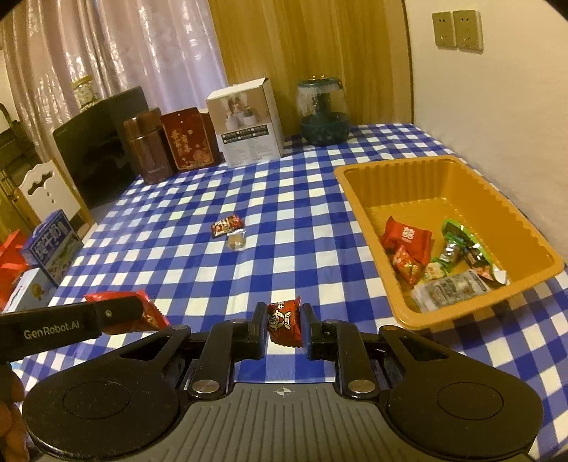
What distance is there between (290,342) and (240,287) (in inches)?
8.10

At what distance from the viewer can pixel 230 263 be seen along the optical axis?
36.4 centimetres

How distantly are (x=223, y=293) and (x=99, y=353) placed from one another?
0.20 metres

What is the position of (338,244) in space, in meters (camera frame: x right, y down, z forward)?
(0.074, -0.003, 0.348)

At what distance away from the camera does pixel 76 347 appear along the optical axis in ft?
0.91

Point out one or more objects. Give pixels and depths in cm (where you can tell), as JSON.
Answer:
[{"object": "orange tray", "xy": [525, 227]}, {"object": "small red candy", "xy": [284, 322], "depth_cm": 12.7}]

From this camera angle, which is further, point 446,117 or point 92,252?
point 446,117

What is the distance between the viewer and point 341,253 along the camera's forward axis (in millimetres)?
335

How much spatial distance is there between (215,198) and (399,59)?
0.62 metres

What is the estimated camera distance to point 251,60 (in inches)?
21.98

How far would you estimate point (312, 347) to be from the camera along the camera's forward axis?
9.0 centimetres

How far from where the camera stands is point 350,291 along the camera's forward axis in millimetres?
287

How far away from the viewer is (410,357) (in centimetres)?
6.6

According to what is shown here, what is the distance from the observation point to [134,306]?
0.523 ft

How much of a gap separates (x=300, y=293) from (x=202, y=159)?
1.611 feet

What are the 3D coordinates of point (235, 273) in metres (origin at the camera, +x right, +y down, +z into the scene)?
(-0.062, 0.036, 0.346)

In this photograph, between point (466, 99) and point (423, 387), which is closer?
point (423, 387)

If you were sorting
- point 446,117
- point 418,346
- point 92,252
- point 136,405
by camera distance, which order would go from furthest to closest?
point 446,117, point 92,252, point 418,346, point 136,405
